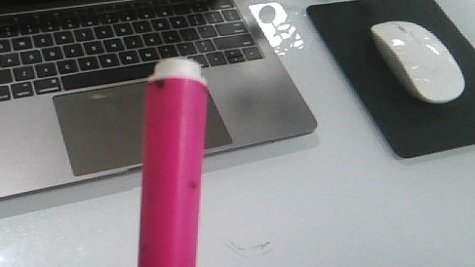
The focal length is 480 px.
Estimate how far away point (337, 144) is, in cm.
43.0
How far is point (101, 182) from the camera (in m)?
0.383
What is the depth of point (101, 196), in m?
0.376
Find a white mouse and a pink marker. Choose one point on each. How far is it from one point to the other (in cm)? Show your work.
White mouse: pixel (423, 64), depth ≈ 46.0 cm
Pink marker: pixel (177, 98), depth ≈ 11.1 cm
Difference across the image ≈ 26.5 cm
Depth difference = 46.0 − 11.1 = 34.9 cm
Distance = √(difference across the image² + depth difference²) = √(26.5² + 34.9²) = 43.8 cm
